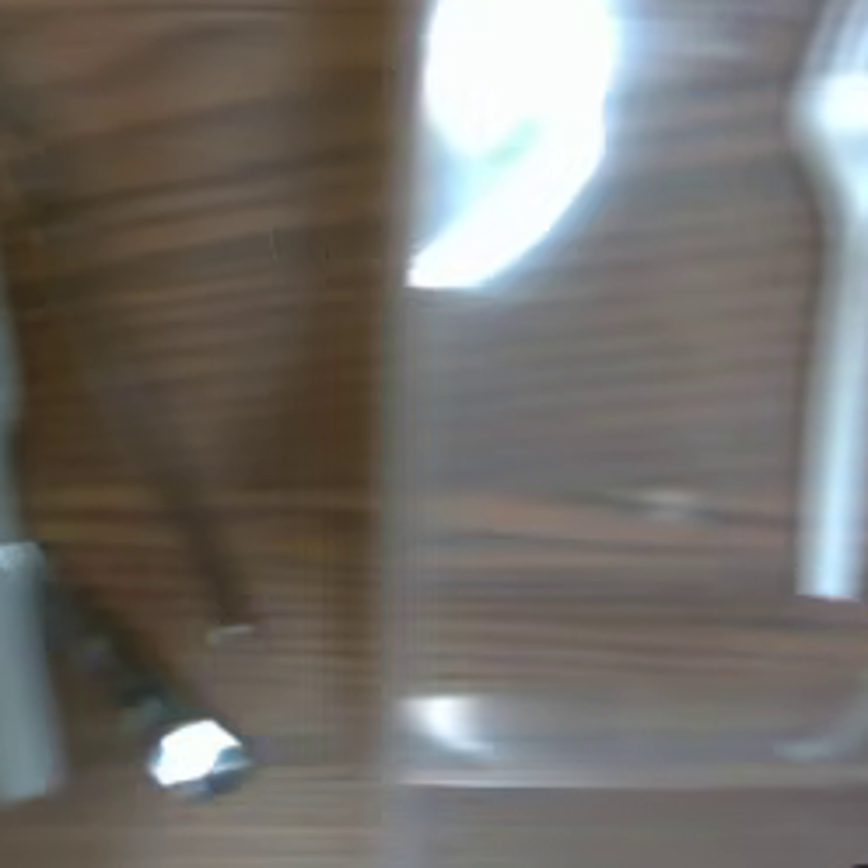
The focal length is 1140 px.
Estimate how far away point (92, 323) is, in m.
0.297
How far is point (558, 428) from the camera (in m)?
0.311
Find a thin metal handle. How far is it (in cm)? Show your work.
Pixel: (855, 302)
Opposite edges: (826, 596), (859, 233)
Apparent span = sqrt((859 - 826)^2 + (596 - 233)^2) = 364 px
Real span: about 10.2 cm
Distance = focal length * real span / apparent span = 1140 * 10.2 / 364 = 31.9 cm
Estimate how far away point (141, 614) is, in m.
0.317
